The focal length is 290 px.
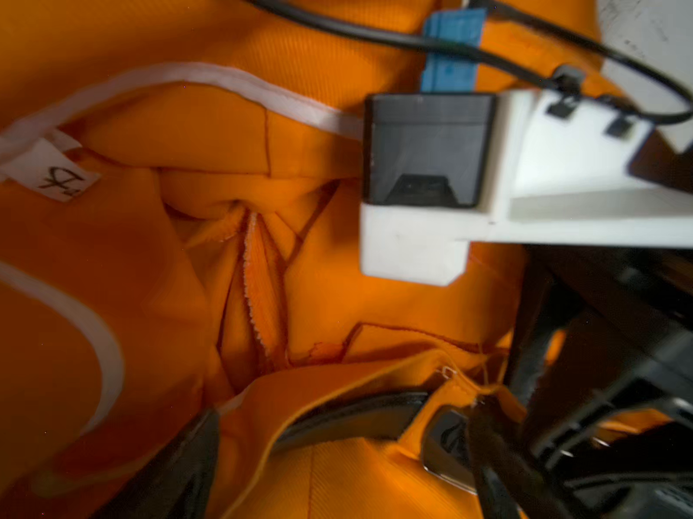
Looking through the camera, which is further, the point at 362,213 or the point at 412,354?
the point at 412,354

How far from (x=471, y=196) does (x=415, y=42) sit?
0.040 m

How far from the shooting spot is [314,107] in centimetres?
9.1

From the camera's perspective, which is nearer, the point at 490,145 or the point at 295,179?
the point at 490,145

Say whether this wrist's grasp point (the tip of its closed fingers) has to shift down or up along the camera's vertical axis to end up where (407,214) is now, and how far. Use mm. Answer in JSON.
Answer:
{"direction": "up", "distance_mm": 59}

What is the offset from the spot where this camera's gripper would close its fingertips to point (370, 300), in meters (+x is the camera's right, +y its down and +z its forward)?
(0.011, -0.032, 0.027)

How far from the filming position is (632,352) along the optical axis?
7.6 centimetres

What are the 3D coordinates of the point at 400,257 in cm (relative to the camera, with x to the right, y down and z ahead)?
(1.4, -0.1, 7.8)

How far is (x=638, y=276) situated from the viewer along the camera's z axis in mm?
83

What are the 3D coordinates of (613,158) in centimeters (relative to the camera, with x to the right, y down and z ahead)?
(7.7, -2.7, 8.4)

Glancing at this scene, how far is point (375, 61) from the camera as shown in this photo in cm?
8.5

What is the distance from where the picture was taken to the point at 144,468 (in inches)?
2.71

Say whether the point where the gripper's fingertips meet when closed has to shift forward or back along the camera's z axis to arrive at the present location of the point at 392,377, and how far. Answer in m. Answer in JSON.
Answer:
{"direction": "forward", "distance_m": 0.033}

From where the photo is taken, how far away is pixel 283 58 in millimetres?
84

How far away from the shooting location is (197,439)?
78 mm

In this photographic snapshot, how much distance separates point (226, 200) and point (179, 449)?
84mm

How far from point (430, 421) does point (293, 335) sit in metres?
0.072

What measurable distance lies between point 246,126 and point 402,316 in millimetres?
94

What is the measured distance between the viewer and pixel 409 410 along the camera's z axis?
5.20 inches

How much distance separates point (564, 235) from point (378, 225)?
0.044 meters

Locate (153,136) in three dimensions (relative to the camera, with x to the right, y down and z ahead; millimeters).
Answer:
(-66, -40, 98)

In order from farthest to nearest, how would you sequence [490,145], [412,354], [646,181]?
[412,354], [646,181], [490,145]

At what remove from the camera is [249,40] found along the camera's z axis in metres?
0.083

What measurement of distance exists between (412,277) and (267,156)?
64 mm

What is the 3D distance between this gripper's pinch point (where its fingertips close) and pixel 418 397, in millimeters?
49

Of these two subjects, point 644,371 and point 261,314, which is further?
point 261,314

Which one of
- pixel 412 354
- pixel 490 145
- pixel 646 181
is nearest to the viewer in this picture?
pixel 490 145
